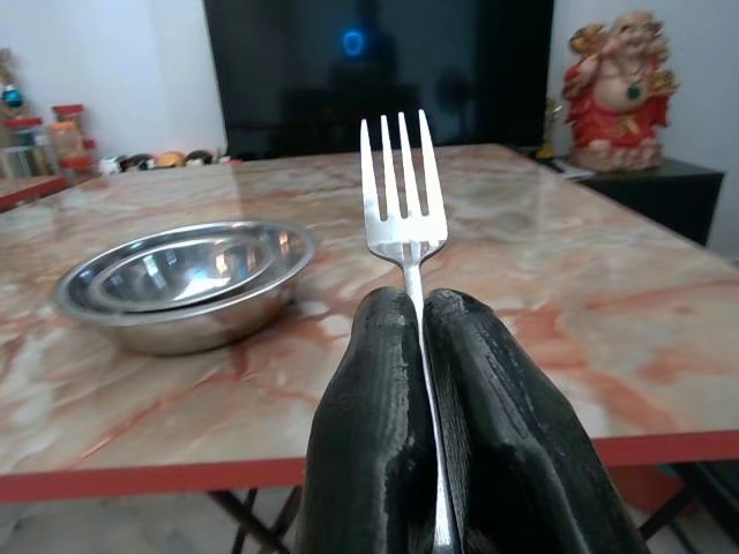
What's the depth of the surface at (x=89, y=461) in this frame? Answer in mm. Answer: 218 mm.
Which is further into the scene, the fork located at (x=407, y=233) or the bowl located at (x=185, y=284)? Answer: The bowl.
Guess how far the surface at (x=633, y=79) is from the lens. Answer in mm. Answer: 1386 mm.
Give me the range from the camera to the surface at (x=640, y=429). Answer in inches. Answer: 8.3 in.
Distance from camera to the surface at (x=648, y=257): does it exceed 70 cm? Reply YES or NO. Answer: NO.
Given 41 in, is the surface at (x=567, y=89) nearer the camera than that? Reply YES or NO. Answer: NO.
